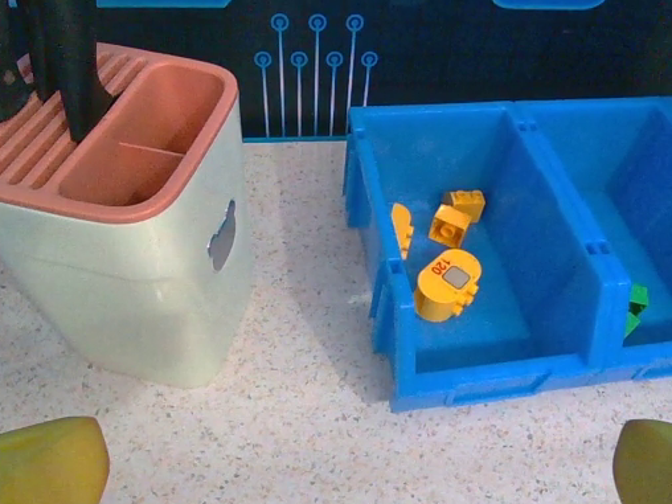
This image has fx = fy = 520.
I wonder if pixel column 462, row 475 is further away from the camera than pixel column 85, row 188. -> Yes.
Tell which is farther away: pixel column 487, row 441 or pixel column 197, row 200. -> Pixel column 487, row 441.
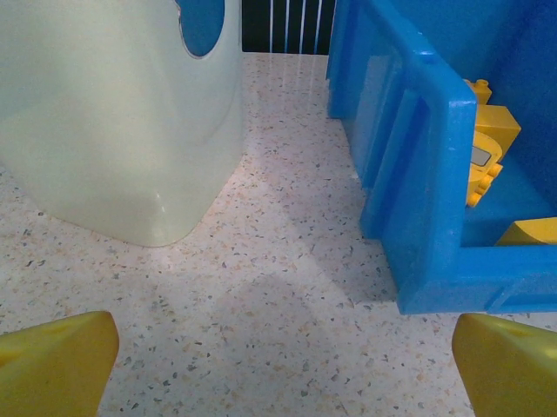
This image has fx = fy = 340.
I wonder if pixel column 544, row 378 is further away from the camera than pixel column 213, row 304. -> No.
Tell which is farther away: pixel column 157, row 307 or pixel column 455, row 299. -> Pixel column 157, row 307.
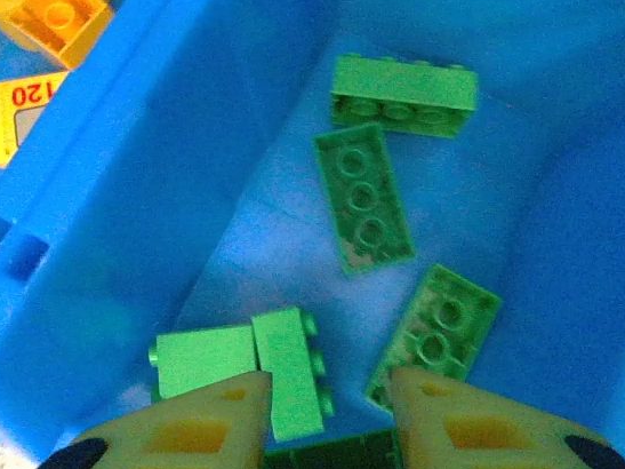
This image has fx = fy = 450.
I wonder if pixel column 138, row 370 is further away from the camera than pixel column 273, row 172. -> No.
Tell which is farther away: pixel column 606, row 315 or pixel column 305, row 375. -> Pixel column 305, row 375.
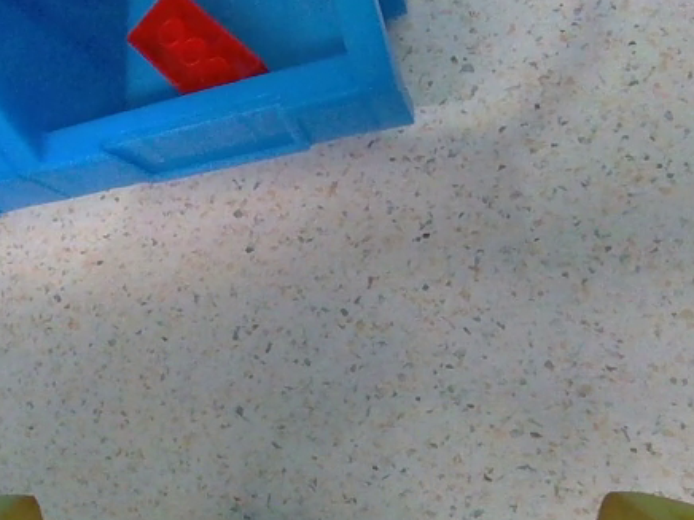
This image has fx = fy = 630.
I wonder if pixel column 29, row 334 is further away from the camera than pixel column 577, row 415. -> Yes.
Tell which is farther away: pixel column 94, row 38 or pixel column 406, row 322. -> Pixel column 94, row 38.
